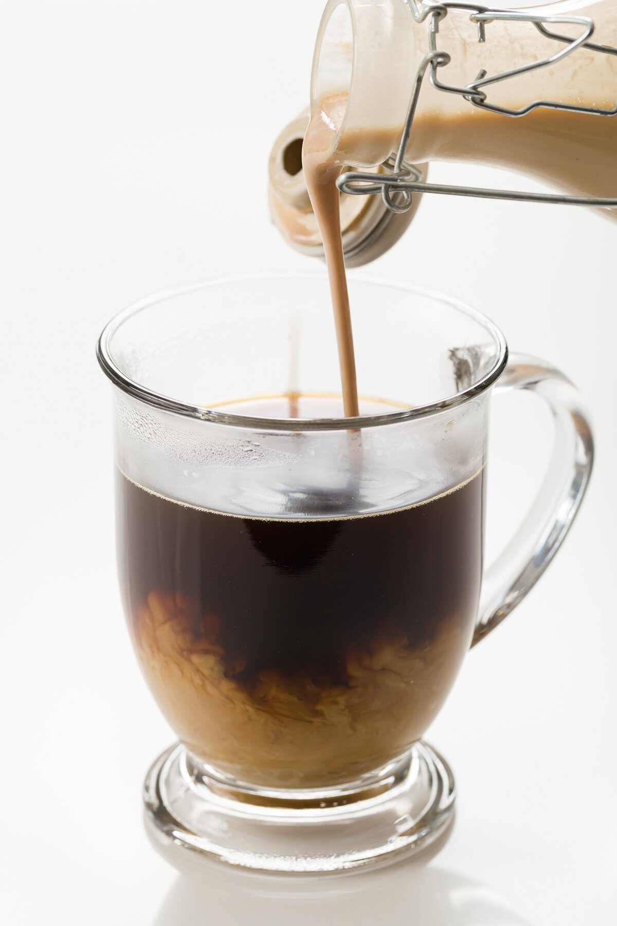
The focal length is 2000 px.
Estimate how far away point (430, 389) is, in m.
0.483
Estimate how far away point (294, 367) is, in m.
0.508
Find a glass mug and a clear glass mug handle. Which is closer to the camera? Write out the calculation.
Glass mug: pixel (315, 556), depth ≈ 41.8 cm
Clear glass mug handle: pixel (549, 495), depth ≈ 48.3 cm
Comparison: 41.8 < 48.3
Answer: glass mug
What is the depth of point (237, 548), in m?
0.420
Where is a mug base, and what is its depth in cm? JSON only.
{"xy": [299, 817], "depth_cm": 45.2}
